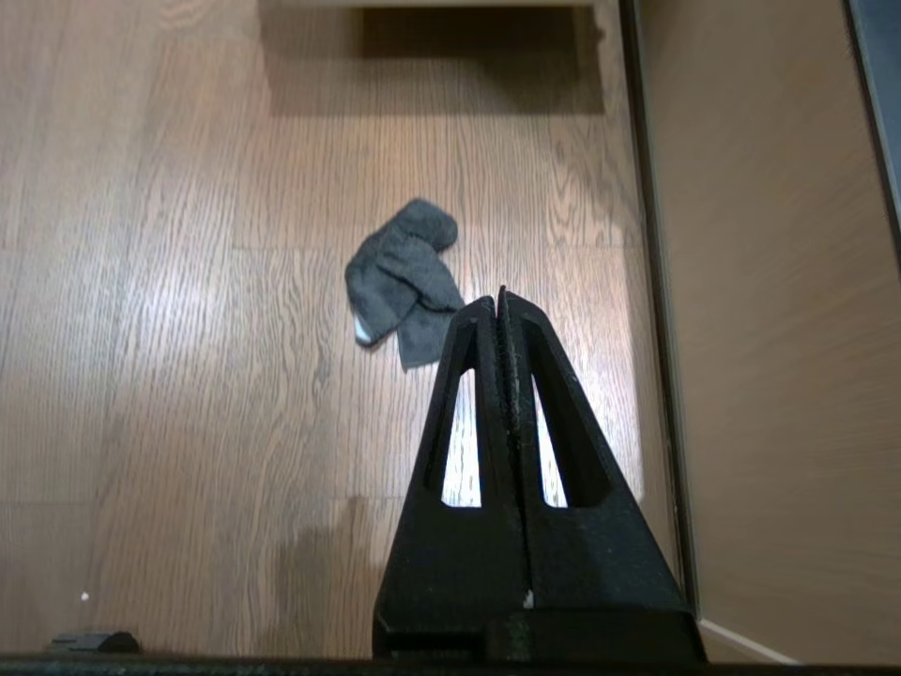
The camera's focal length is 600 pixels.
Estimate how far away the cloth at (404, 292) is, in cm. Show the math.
Physical size ≈ 18.8 cm
Edge pixels: (398, 213), (410, 368)
Size in the image = √((410 − 398)² + (368 − 213)²) = 155 px
Distance = focal length × physical size ÷ size in the image = 600 × 18.8 ÷ 155 = 72.8 cm
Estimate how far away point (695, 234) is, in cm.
59.4
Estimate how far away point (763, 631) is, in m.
0.45
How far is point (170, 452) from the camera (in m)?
0.66
